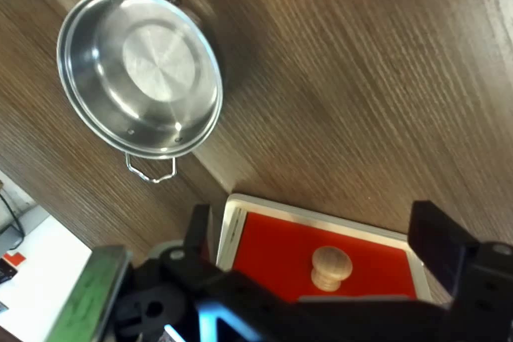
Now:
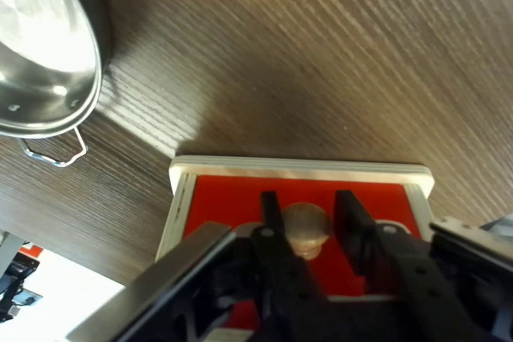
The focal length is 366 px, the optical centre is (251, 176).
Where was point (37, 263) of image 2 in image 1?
[14, 271]
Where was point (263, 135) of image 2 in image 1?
[306, 190]
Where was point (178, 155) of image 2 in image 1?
[234, 192]
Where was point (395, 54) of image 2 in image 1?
[416, 153]
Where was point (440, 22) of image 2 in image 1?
[450, 139]
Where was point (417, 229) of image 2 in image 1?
[413, 285]
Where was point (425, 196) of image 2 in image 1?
[421, 263]
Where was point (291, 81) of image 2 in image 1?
[338, 156]
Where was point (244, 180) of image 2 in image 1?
[284, 222]
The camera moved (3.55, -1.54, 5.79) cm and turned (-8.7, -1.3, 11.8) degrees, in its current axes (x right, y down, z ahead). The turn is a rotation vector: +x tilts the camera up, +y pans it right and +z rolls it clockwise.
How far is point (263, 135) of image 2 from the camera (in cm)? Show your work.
In image 1: (306, 190)
Lens distortion: small
Without the rotation = (306, 190) rotated by (8.7, 1.3, -11.8) degrees = (311, 122)
Disparity in x = 311 - 263 = 48 px
Pixels from centre = 311 - 251 = 60 px
Depth = (focal length × move right - pixels from centre × move ahead) / disparity = (366 × 3.55 - 60 × 5.79) / 48 = (1299.3 - 347.4) / 48 = 951.9 / 48 = 19.8 cm
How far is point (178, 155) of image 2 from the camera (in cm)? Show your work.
In image 1: (234, 192)
Lens distortion: small
Without the rotation = (234, 192) rotated by (8.7, 1.3, -11.8) degrees = (240, 139)
Disparity in x = 240 - 178 = 62 px
Pixels from centre = 240 - 251 = -11 px
Depth = (focal length × move right - pixels from centre × move ahead) / disparity = (366 × 3.55 - (-11) × 5.79) / 62 = (1299.3 - (-63.69)) / 62 = 1362.99 / 62 = 22.0 cm
